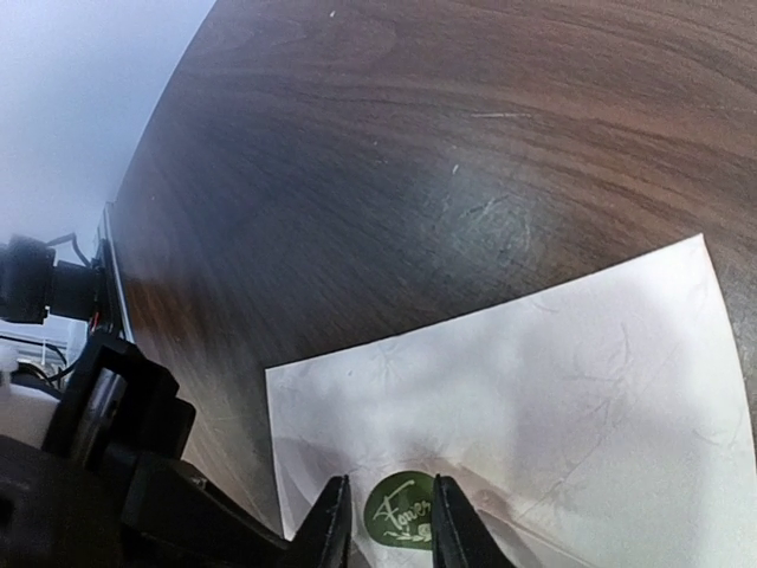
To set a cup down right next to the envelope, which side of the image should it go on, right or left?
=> Right.
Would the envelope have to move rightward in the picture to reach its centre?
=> No.
